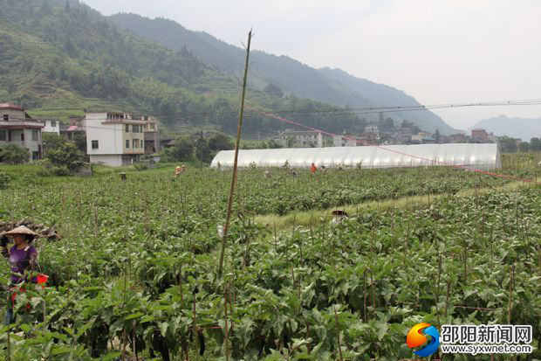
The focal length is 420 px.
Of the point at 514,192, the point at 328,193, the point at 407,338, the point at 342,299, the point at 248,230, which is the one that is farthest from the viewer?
the point at 328,193

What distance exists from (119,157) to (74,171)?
16.6 m

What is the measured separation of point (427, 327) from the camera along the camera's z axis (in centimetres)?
320

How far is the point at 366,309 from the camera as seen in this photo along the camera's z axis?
4.20 meters

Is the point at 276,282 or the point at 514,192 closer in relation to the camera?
the point at 276,282

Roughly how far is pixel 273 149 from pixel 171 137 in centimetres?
4128

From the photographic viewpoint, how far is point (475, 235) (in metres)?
6.20

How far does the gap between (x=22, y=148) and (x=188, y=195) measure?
24.8 metres

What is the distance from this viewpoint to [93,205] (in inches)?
494

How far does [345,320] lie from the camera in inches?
133

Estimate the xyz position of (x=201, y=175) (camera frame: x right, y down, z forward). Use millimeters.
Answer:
(-4149, -313, 25234)

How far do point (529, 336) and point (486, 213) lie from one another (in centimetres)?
537

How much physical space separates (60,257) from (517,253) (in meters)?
6.43

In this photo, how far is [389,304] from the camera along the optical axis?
411cm

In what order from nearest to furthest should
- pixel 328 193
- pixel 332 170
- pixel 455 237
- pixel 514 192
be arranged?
pixel 455 237 → pixel 514 192 → pixel 328 193 → pixel 332 170

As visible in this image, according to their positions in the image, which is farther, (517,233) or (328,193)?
(328,193)

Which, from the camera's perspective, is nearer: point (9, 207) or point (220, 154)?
point (9, 207)

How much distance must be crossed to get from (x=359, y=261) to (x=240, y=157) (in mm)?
31964

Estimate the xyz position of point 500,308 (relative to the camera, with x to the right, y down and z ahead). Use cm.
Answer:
(202, 112, 370)

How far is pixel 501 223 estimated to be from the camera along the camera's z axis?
7.20 meters

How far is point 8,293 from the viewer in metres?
4.60

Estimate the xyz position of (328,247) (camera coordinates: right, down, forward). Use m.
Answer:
(0.80, 0.93, 5.81)

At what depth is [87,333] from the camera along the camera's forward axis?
3791 millimetres
